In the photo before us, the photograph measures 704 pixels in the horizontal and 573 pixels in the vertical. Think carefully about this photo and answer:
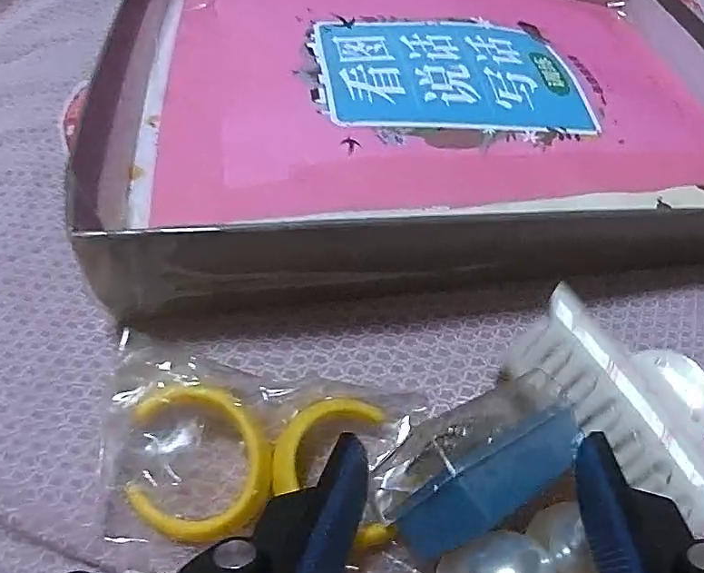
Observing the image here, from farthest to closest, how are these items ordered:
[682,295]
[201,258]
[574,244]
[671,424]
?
[682,295] > [574,244] > [201,258] > [671,424]

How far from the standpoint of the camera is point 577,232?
152 mm

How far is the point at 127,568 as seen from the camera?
117 millimetres

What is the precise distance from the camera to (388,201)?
0.190 m

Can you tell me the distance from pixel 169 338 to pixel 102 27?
0.174m

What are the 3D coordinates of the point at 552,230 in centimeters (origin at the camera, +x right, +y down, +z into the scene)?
(5.5, -1.6, 14.9)

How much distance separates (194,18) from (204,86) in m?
0.061

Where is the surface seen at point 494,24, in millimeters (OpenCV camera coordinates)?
(71, -142, 271)

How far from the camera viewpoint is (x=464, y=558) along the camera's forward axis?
0.107 m

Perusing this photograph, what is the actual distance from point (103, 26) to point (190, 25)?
45mm

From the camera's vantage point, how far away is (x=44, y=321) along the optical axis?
0.152 m

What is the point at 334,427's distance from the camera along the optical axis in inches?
5.40

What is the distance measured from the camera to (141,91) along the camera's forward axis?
0.690ft

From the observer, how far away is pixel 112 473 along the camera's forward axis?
13.0 centimetres

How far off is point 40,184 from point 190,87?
2.91 inches

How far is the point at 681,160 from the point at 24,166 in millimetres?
285

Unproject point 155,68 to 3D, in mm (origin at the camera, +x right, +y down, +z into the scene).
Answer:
(-90, -95, 224)

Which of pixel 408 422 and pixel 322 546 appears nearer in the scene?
pixel 322 546

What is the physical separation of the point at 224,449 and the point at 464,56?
0.657ft

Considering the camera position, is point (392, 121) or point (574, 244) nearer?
point (574, 244)

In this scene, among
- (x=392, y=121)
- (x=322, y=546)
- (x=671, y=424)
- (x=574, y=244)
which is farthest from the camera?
(x=392, y=121)

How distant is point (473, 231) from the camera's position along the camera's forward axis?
0.145 metres

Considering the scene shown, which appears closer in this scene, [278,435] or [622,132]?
[278,435]
